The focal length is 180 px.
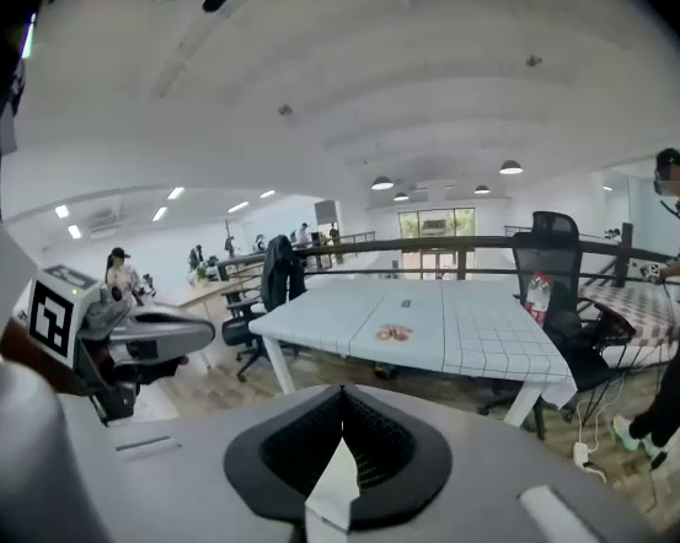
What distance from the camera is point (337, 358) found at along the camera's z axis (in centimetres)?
155.3

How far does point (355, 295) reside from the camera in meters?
1.031

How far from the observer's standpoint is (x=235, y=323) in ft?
4.757

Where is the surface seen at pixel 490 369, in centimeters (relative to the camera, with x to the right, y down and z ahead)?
(40.6, 25.3, 37.3)

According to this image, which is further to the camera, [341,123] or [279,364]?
[341,123]

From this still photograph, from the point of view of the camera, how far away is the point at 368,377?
127.7cm

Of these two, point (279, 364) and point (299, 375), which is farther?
point (299, 375)

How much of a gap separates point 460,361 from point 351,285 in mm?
864

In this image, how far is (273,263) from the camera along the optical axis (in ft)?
4.741

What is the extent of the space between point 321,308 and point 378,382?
31.84 inches

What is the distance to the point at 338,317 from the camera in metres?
0.771

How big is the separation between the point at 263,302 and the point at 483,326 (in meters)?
1.524

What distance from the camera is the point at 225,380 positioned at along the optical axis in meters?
1.353

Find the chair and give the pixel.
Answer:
(552,265)

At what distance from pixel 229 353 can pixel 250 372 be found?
544mm

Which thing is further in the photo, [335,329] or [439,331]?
[335,329]

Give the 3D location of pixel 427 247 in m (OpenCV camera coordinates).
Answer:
(0.594, -0.172, 1.199)

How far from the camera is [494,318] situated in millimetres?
561
